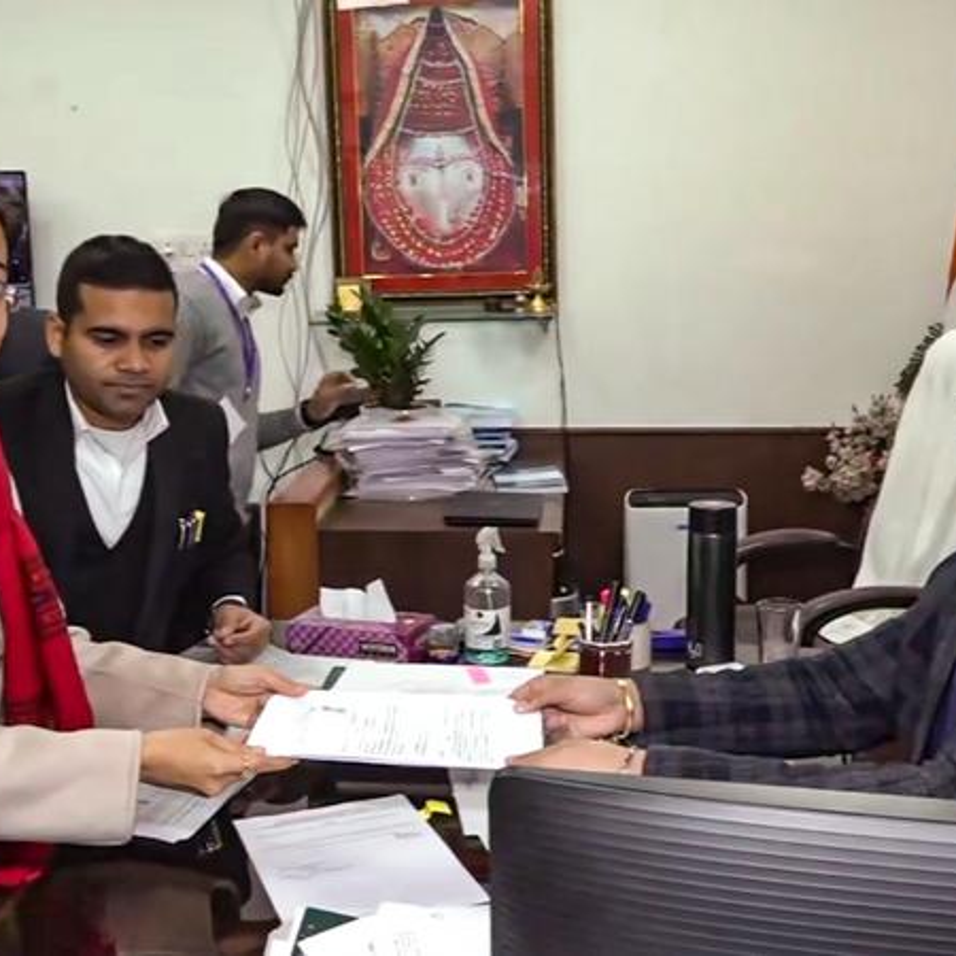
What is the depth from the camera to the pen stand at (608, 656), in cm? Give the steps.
Edges: (578, 659), (632, 660)
Physical size parallel to the image plane ≈ 7.8 cm
Apparent size = √((632 - 578)² + (660 - 659)²) = 54 px
Focal length ≈ 1220 px
Distance = focal length · physical size / apparent size = 1220 · 7.8 / 54 = 176.2 cm
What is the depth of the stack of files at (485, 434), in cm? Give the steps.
Edges: (459, 402), (506, 465)
Physical size parallel to the image plane ≈ 23.8 cm
Apparent size = √((506 - 459)² + (465 - 402)²) = 79 px
Distance = focal length · physical size / apparent size = 1220 · 23.8 / 79 = 367.5 cm
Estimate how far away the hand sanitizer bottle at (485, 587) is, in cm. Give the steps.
Edges: (486, 526), (485, 664)
Physical size parallel to the image plane ≈ 20.9 cm
Apparent size = √((486 - 485)² + (664 - 526)²) = 138 px
Distance = focal length · physical size / apparent size = 1220 · 20.9 / 138 = 184.8 cm
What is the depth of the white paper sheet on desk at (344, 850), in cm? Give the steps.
Edges: (234, 822), (486, 903)
Physical size parallel to the image plane ≈ 26.9 cm
Apparent size = √((486 - 234)² + (903 - 822)²) = 265 px
Distance = focal length · physical size / apparent size = 1220 · 26.9 / 265 = 123.8 cm
